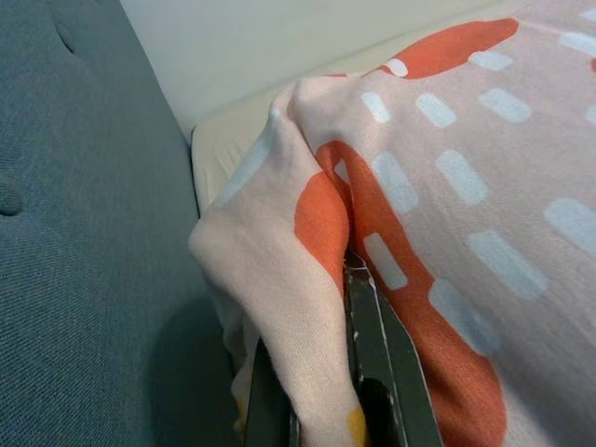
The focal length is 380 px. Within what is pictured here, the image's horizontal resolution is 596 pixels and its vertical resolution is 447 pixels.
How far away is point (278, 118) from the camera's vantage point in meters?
0.124

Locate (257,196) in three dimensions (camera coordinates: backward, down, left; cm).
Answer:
(-10.2, -0.7, 1.2)

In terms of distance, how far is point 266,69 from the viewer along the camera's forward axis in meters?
0.912

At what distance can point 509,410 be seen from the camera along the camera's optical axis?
0.242 feet

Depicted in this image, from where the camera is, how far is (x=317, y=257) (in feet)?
0.262

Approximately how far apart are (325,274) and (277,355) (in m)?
0.019

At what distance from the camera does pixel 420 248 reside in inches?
3.51

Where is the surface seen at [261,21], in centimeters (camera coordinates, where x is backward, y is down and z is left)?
(-85.1, -45.6, 9.2)

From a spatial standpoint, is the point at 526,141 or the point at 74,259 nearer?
the point at 526,141

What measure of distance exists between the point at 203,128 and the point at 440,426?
823 mm

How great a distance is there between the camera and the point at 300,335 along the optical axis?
0.225ft

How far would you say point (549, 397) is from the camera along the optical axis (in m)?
0.071

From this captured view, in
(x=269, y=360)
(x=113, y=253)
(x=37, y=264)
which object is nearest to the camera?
(x=269, y=360)

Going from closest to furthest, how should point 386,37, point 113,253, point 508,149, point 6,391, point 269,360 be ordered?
1. point 269,360
2. point 508,149
3. point 6,391
4. point 113,253
5. point 386,37

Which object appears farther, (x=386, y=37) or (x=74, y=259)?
(x=386, y=37)

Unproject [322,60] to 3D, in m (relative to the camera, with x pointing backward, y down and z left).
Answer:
(-0.951, -0.411, -0.053)

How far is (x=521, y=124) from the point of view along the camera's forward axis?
96mm

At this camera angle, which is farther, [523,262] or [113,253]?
[113,253]

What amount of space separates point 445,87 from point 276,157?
0.181 feet

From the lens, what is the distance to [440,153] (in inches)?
3.80

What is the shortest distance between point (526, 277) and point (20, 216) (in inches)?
9.06

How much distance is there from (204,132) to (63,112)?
1.722 feet

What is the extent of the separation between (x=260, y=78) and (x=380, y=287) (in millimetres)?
912
